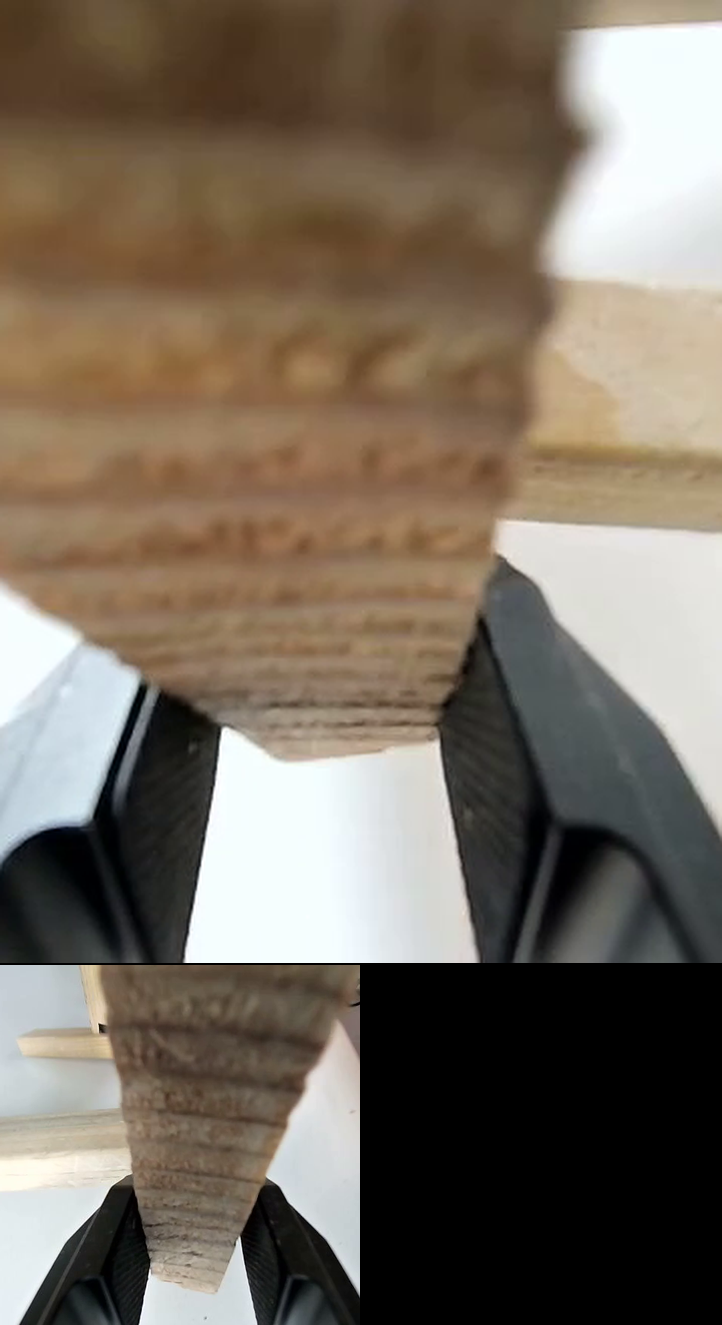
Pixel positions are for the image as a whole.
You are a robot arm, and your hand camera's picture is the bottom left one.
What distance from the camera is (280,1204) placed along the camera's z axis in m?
0.063

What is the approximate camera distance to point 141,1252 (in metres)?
0.069

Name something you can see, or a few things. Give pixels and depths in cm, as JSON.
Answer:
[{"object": "end grain", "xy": [197, 1160], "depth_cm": 5.5}]

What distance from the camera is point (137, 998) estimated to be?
0.130 feet

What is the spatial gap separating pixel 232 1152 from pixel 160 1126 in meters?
0.018

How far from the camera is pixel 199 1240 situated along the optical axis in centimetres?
6.9

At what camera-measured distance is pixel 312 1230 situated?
0.190 feet

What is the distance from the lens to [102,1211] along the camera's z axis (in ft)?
0.209

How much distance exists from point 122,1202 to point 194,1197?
0.021 metres

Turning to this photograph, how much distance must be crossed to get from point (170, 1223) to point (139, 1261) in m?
0.015

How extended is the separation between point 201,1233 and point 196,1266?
20 mm

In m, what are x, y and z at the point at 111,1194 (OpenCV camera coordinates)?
(-0.021, 0.015, 0.069)

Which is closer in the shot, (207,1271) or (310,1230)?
(310,1230)

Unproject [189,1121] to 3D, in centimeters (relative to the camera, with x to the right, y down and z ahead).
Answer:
(0.2, -0.5, 5.2)

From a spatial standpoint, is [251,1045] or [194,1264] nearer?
[251,1045]

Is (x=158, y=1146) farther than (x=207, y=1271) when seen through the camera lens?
No

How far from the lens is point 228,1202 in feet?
0.196

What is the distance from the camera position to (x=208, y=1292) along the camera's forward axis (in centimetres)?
9.0
